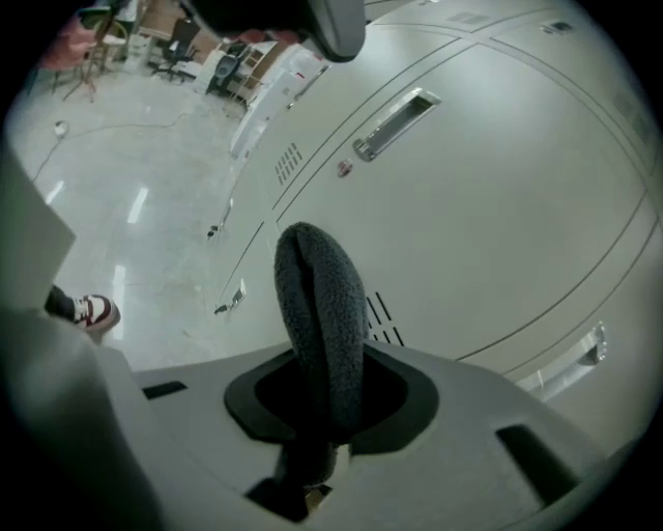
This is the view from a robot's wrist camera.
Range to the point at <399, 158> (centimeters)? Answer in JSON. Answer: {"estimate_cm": 12.9}
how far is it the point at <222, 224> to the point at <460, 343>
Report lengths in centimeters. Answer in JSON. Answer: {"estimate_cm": 64.8}
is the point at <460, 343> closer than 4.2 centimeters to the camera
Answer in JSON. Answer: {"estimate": false}
